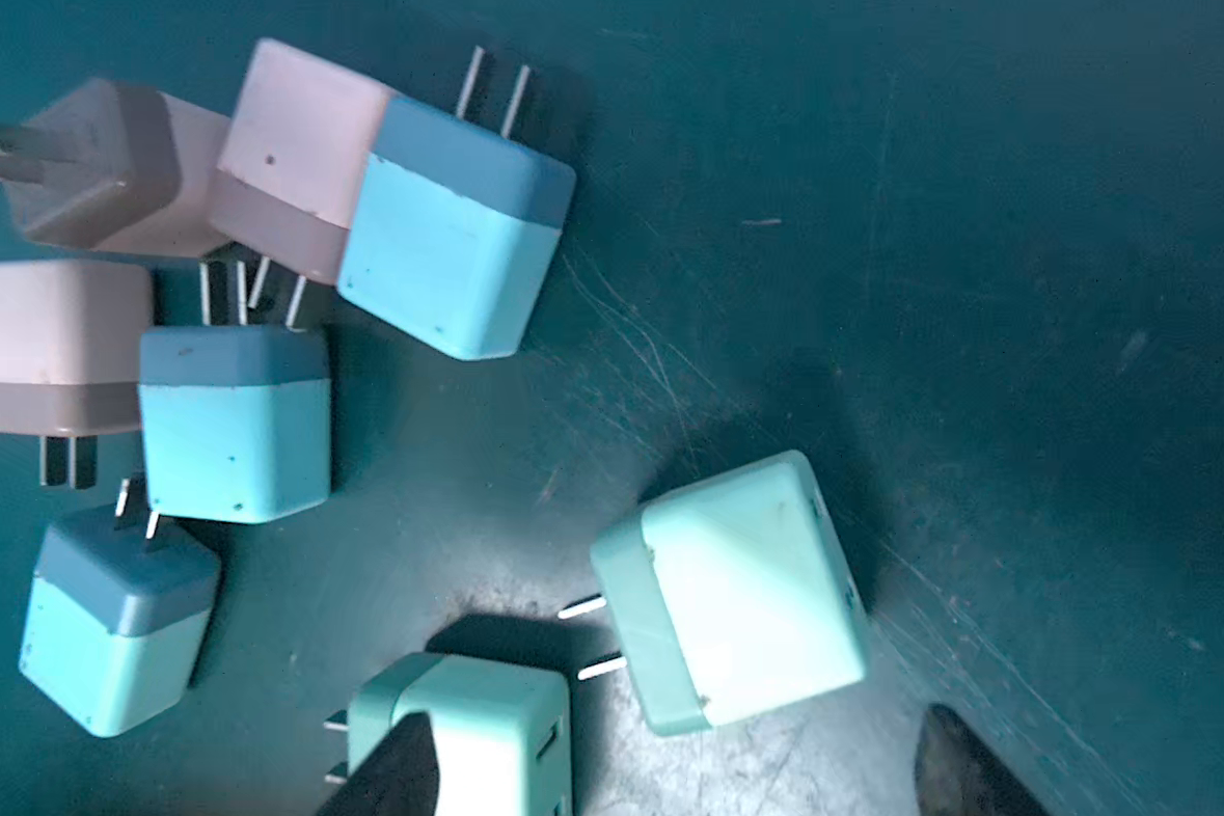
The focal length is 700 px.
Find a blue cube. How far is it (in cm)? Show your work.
Pixel: (229, 386)
Edge pixels: (142, 424), (330, 424)
Size in the image = 330 - 142 = 188 px
True size ≈ 4.5 cm
Depth = focal length * true size / size in the image = 700 * 4.5 / 188 = 16.8 cm
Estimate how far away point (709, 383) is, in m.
0.159
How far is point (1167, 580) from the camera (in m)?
0.132
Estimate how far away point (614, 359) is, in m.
0.165
